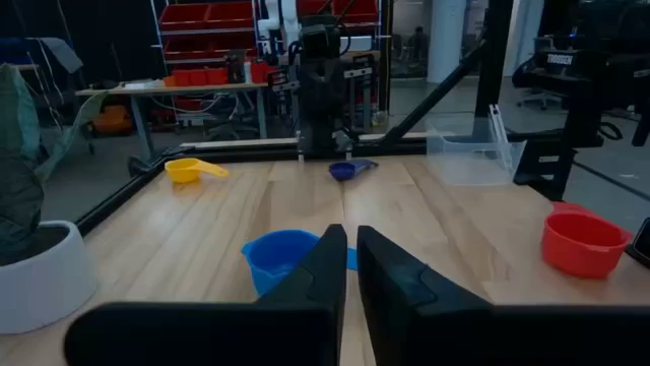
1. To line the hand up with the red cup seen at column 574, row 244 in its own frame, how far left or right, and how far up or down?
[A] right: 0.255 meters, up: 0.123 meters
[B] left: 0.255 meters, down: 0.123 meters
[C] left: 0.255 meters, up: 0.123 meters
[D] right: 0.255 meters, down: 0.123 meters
[D]
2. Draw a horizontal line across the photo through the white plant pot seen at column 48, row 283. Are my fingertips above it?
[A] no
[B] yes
[B]
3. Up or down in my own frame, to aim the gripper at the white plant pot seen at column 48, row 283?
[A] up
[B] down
[B]
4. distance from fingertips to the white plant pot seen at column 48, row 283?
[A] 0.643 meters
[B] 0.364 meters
[B]
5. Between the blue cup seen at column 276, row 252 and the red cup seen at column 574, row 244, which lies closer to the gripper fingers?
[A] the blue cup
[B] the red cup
[A]
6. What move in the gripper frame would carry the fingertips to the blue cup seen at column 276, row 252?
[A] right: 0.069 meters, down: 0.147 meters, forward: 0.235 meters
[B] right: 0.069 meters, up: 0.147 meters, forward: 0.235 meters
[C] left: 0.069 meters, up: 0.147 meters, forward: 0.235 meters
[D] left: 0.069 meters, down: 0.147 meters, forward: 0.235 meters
[D]
